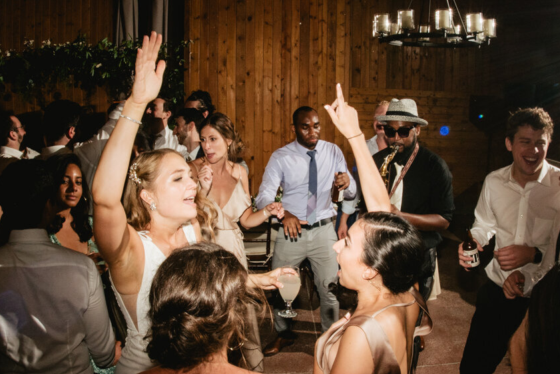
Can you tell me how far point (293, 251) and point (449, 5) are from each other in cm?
692

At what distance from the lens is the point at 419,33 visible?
6.26 metres

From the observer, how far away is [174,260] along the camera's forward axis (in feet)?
5.47

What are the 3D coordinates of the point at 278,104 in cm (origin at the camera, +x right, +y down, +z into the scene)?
(0, -136, 1049)

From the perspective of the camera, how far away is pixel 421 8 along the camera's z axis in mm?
10843

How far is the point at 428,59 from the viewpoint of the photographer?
35.1ft

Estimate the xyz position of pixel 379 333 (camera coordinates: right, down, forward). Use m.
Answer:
(0.31, 0.45, 1.93)

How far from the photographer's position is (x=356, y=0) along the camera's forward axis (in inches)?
416

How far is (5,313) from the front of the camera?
2.20 metres

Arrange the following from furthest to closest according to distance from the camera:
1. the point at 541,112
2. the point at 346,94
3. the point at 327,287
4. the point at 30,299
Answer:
1. the point at 346,94
2. the point at 327,287
3. the point at 541,112
4. the point at 30,299

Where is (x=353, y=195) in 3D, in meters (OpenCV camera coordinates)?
(0.54, 0.06, 4.61)

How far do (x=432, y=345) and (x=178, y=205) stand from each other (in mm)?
2804

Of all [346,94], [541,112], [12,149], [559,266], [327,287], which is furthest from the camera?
[346,94]

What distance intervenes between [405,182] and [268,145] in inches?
252

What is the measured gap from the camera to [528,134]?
3290 millimetres

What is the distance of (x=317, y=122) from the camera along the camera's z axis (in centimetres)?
454

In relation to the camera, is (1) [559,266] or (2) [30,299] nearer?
(1) [559,266]

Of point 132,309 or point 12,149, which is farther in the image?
point 12,149

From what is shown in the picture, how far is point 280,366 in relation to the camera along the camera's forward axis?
4209 millimetres

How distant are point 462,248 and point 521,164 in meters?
0.60

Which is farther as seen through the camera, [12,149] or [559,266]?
[12,149]

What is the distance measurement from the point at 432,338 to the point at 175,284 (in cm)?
363

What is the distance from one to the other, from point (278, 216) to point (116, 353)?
69.9 inches
